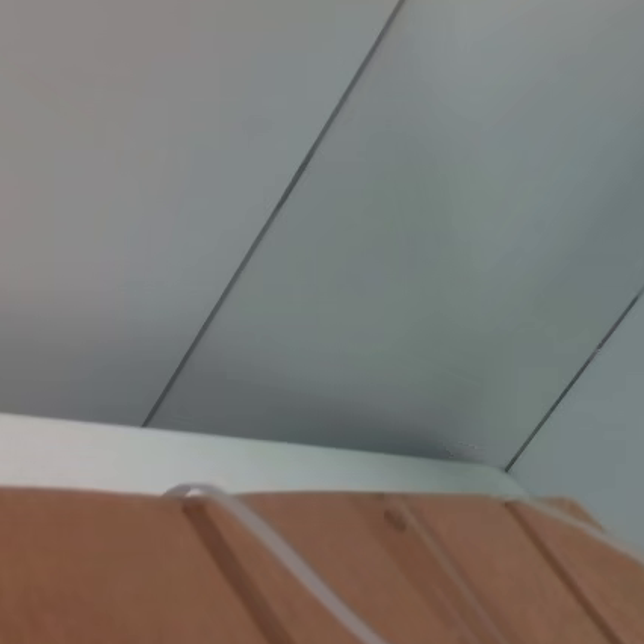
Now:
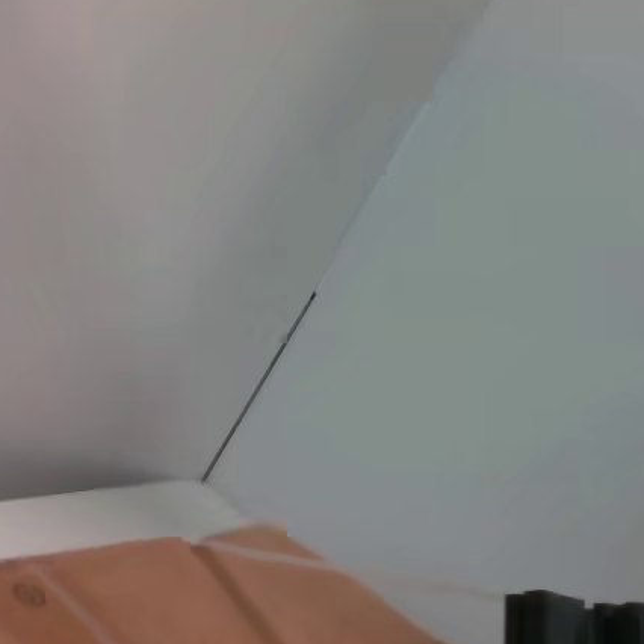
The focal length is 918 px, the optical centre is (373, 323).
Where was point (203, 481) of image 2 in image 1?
[506, 471]
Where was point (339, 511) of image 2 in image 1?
[637, 516]
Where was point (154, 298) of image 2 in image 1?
[489, 292]
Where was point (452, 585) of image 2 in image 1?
out of view
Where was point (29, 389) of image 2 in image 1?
[379, 359]
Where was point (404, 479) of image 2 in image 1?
out of view
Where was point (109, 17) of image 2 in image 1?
[492, 40]
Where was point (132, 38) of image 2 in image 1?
[507, 59]
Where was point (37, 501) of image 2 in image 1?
[373, 456]
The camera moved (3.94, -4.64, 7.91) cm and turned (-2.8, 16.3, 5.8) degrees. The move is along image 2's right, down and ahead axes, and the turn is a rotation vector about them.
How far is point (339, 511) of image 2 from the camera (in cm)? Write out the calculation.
Match in image 1: (637, 516)
Lens distortion: small
With the camera's turn undone = (637, 516) rotated by (2.8, -16.3, -5.8) degrees = (383, 449)
Disparity in y = 449 - 511 = -62 px
Pixels from centre = 449 - 323 = 126 px
Depth = (focal length · move down - pixels from centre · move ahead) / disparity = (918 · (-4.64) - 126 · 7.91) / (-62) = (-4259.52 - 996.66) / (-62) = -5256.18 / (-62) = 84.8 cm
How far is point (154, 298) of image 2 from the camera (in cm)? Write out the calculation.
Match in image 1: (489, 292)
Lens distortion: small
With the camera's turn undone = (489, 292) rotated by (2.8, -16.3, -5.8) degrees = (220, 248)
Disparity in x = 220 - 154 = 66 px
Pixels from centre = 220 - 373 = -153 px
Depth = (focal length · move right - pixels from centre · move ahead) / disparity = (918 · 3.94 - (-153) · 7.91) / 66 = (3616.92 - (-1210.23)) / 66 = 4827.15 / 66 = 73.1 cm
